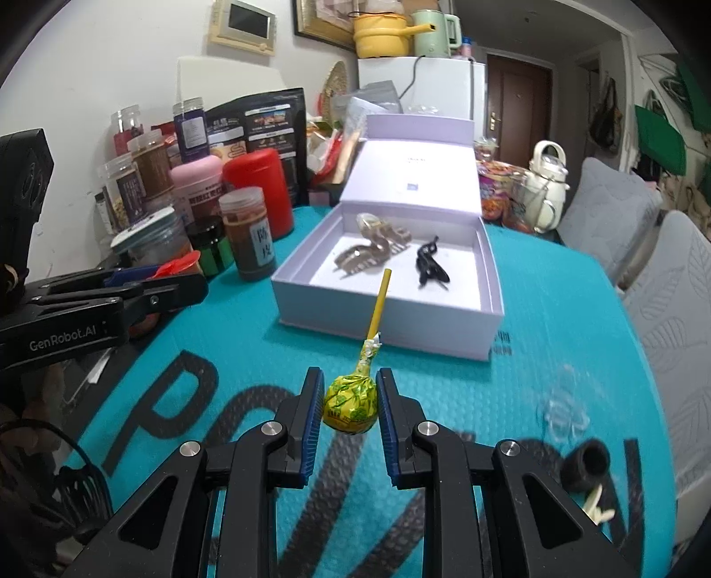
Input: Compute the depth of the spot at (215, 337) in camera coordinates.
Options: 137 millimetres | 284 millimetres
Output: 284 millimetres
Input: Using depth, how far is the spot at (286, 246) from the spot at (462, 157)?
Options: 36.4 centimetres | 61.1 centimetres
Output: 36.4 centimetres
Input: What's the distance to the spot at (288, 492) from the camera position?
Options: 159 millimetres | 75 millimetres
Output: 159 millimetres
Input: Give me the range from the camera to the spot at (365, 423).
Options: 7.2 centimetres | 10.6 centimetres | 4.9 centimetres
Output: 10.6 centimetres
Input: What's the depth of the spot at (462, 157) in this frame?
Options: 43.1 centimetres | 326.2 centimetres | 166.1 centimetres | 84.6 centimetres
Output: 43.1 centimetres
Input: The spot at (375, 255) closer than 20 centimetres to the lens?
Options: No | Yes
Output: No
